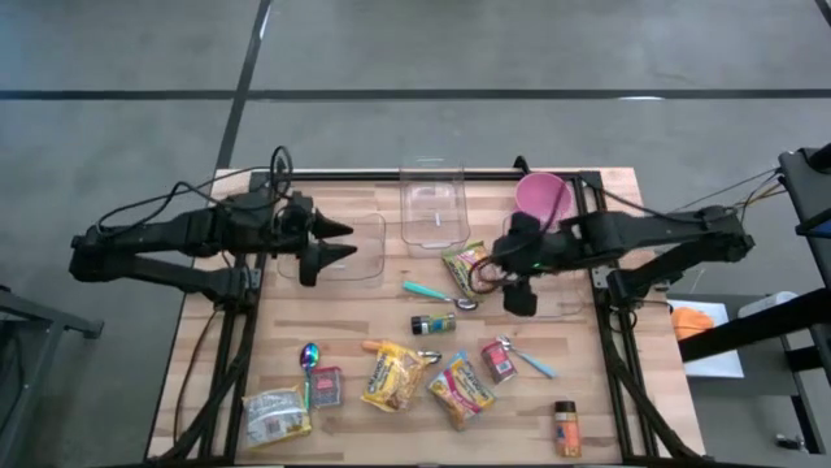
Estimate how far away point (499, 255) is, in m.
0.696
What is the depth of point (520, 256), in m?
0.631
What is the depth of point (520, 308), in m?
0.716
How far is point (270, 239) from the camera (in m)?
0.684
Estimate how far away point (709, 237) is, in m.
0.635
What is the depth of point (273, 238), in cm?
68.4
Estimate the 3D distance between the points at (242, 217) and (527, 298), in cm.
48.8
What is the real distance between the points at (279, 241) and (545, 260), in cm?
42.8
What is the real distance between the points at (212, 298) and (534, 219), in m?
0.696
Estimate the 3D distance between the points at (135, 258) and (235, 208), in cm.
33.5
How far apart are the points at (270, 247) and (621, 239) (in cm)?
54.8
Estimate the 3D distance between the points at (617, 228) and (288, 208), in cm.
51.3
